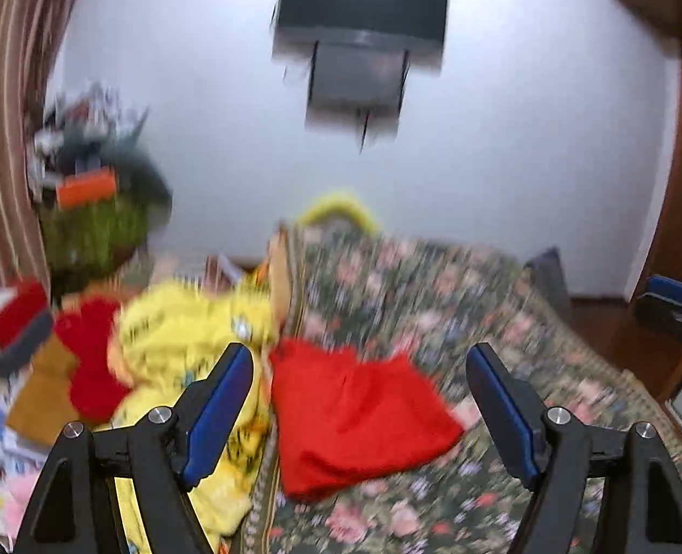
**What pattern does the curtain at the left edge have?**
Vertical stripes

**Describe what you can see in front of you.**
A red cloth lies on a dark floral cover between your two gripper fingers, with a pile of yellow, red and brown fabrics to the left and a screen mounted on the pale wall behind.

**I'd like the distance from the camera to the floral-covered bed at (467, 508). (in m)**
About 0.29 m

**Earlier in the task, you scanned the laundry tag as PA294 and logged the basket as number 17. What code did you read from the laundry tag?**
PA294

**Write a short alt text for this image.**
A robot gripper reaches toward cloth items spread out in a room.

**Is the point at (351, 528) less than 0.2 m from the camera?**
No

